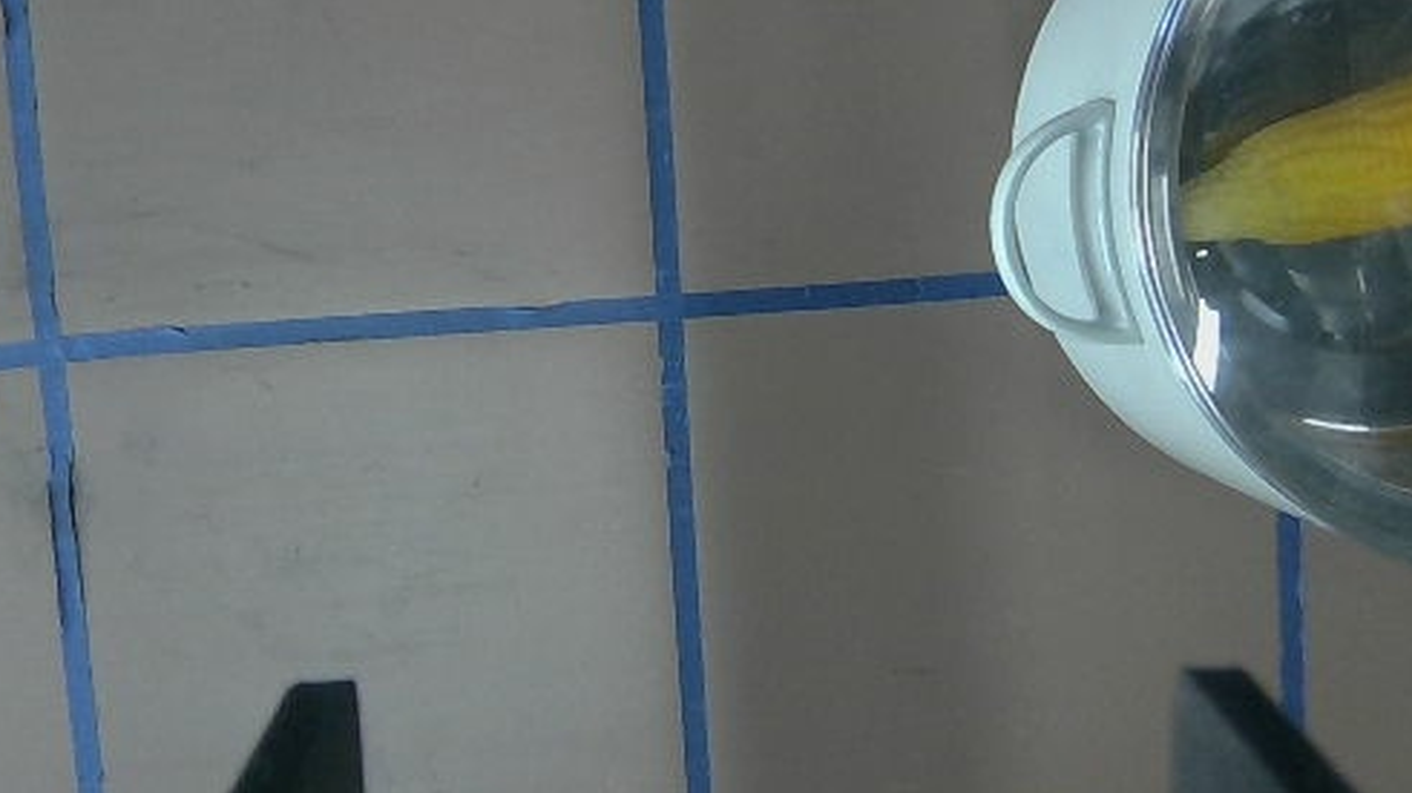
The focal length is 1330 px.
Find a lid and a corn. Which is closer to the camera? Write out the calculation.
Lid: pixel (1364, 30), depth: about 46.6 cm
Corn: pixel (1396, 153), depth: about 42.1 cm
Comparison: 42.1 < 46.6
Closer: corn
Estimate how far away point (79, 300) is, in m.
0.51
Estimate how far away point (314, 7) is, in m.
0.50
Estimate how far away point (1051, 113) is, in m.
0.45
